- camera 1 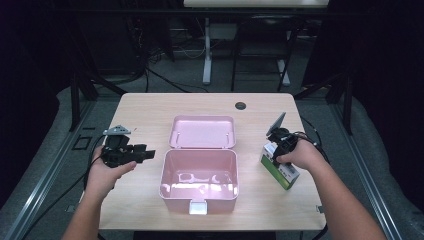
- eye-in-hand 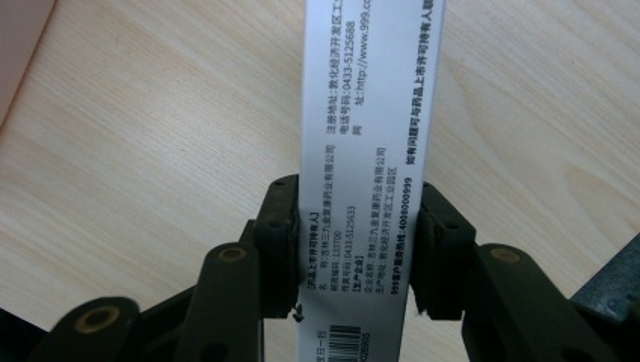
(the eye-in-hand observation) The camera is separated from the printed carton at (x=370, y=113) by 76mm.
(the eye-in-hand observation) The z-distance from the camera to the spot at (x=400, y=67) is 73mm.
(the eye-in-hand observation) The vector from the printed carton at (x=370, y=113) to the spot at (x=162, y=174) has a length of 135mm.
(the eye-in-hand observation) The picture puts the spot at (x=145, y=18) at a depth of 152mm.
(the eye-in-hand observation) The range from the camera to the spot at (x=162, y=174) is 172mm.
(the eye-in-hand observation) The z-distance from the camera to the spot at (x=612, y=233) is 178mm.
